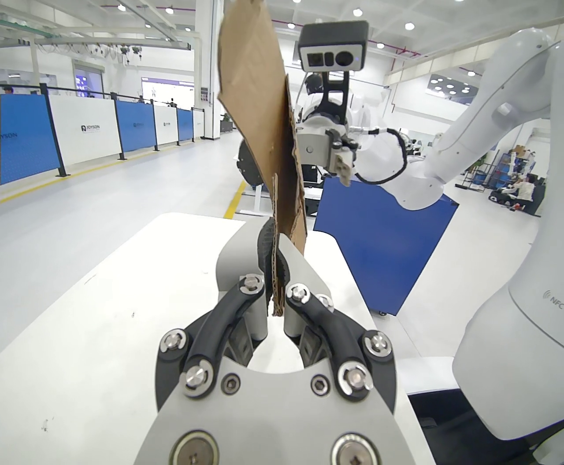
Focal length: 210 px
Input: I'm trying to figure out if pixel (420, 105) or pixel (291, 271) is closer to the camera. Which? Answer in JSON.
Output: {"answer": "pixel (291, 271)"}
Input: What is the distance between pixel (420, 105) and pixel (432, 308), measured point to point? (Unit: feet) Answer in JSON.
Output: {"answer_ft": 23.6}
Input: distance camera pixel (143, 400)
(Unit: feet) Answer in JSON.
Output: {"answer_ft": 0.8}
